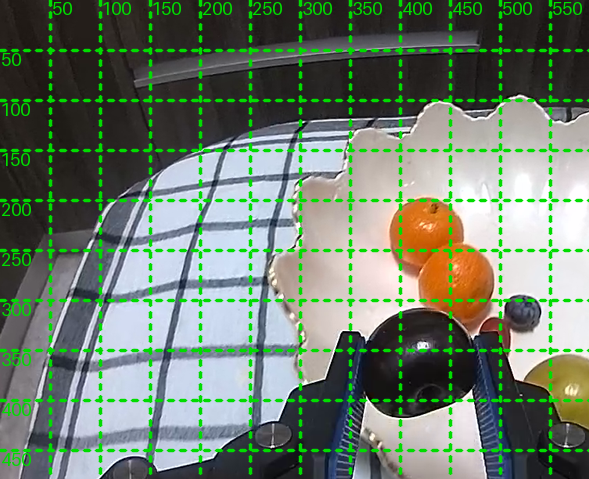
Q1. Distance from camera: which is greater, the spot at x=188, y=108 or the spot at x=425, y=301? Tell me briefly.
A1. The spot at x=188, y=108.

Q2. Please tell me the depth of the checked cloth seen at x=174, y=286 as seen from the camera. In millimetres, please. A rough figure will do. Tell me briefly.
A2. Around 326 mm.

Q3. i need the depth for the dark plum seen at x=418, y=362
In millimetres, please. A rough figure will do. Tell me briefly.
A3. Estimated at 102 mm.

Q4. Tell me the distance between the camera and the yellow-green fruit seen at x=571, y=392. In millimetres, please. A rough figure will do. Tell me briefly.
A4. Approximately 175 mm.

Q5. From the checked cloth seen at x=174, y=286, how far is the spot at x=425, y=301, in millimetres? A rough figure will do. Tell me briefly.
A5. Estimated: 172 mm.

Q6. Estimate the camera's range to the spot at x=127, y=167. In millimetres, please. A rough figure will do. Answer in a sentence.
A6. It's 911 mm away.

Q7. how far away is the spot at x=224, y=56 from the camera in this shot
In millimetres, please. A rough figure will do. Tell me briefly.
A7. 744 mm or so.

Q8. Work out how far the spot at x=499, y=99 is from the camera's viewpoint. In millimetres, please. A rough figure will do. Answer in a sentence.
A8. It's 753 mm away.

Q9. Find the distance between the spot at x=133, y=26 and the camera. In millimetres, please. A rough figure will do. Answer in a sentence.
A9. I'd say 706 mm.

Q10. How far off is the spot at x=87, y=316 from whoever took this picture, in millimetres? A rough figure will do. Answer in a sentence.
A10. I'd say 315 mm.

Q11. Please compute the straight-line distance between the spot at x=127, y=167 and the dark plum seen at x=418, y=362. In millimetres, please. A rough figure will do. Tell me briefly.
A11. Somewhere around 902 mm.

